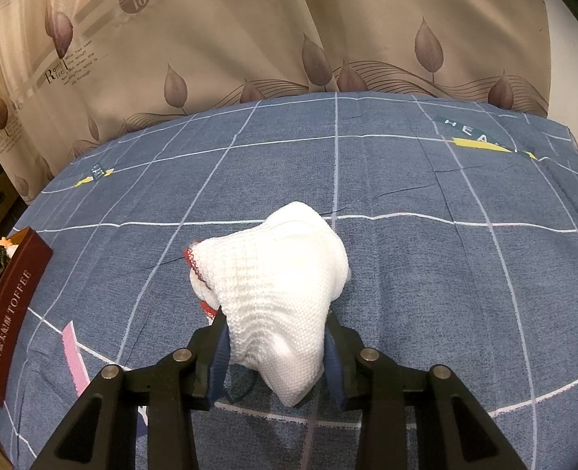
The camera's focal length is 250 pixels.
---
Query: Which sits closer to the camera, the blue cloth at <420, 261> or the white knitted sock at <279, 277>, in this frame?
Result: The white knitted sock sits closer.
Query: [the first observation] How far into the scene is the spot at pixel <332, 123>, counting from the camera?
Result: Roughly 26.9 centimeters from the viewpoint.
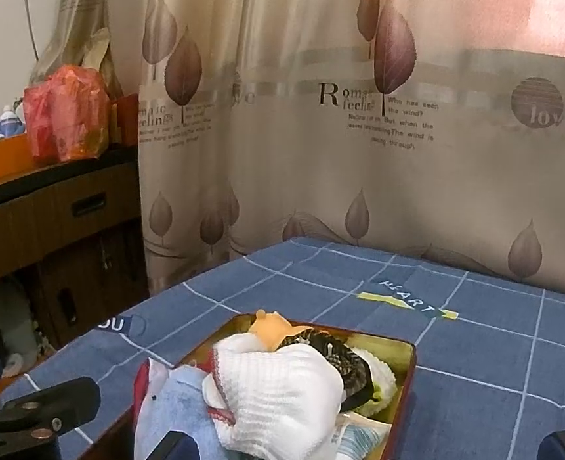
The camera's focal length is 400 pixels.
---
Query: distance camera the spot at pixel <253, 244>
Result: 81.1 centimeters.
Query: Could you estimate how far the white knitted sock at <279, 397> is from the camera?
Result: The camera is 20.1 centimeters from the white knitted sock at <279, 397>.
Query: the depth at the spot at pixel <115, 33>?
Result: Around 97.9 centimeters.
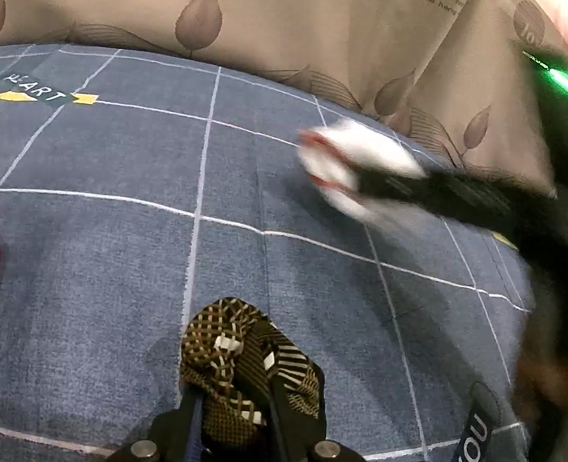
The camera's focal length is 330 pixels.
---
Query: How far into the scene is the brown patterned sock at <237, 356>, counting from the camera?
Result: Somewhere near 10.0 centimeters.
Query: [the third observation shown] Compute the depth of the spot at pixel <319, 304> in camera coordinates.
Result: Somewhere near 17.1 centimeters.
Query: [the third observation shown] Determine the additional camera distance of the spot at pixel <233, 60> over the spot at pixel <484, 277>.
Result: by 7.3 centimeters
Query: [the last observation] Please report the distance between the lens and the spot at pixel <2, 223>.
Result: The spot at pixel <2, 223> sits about 12.3 centimeters away.
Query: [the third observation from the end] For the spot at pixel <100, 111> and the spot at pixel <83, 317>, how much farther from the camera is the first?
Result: I'd say 24.7 centimeters.
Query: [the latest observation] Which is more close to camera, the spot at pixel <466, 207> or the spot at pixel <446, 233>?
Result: It's the spot at pixel <466, 207>.
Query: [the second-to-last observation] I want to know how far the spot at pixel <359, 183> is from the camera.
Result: About 67.4 centimeters.
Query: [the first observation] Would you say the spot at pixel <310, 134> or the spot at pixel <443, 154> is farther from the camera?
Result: Probably the spot at pixel <310, 134>.
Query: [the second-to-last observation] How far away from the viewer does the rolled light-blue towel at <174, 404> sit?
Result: It's roughly 22.5 centimeters from the lens.
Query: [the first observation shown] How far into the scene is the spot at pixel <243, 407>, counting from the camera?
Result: Roughly 9.5 centimeters.
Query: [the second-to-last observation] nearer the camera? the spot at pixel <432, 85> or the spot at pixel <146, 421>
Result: It's the spot at pixel <146, 421>.
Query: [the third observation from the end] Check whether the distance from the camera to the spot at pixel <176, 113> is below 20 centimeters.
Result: Nope
